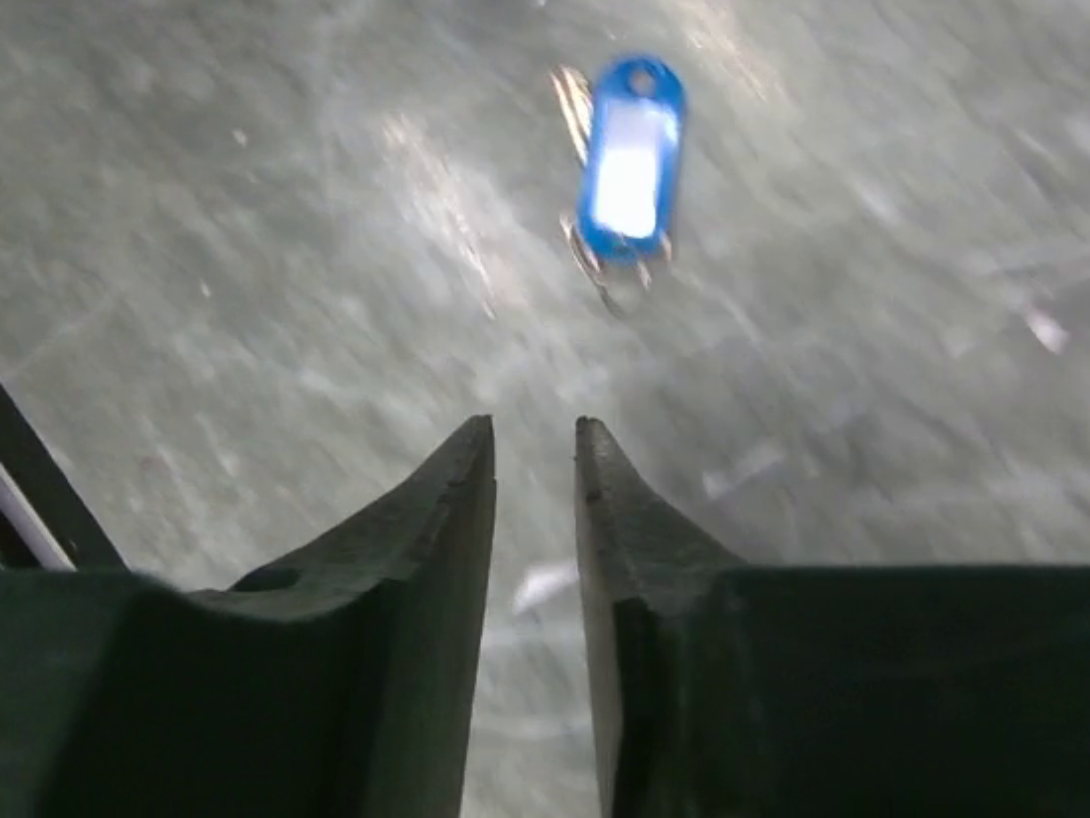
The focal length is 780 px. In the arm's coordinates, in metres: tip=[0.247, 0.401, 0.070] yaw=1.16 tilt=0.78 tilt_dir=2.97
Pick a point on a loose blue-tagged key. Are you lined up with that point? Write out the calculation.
Loose blue-tagged key: pixel (628, 183)
Going straight down, the gripper lands at: (588, 383)
Offset right in the image ≈ 0.010 m
Offset up in the image ≈ 0.050 m
Image right, in the arm's axes = (cos(yaw), sin(yaw)) = (cos(1.16), sin(1.16)) = (0.399, 0.917)
Image up, in the arm's axes = (-sin(yaw), cos(yaw)) = (-0.917, 0.399)
Move = offset right * image right + offset up * image up = 0.010 * (0.399, 0.917) + 0.050 * (-0.917, 0.399) = (-0.042, 0.029) m
Goal = tip + move = (0.247, 0.401) + (-0.042, 0.029) = (0.205, 0.430) m
Length of the move = sqrt((-0.042)^2 + 0.029^2) = 0.051 m
Lined up (within 0.02 m)? 0.051 >= 0.02, so no
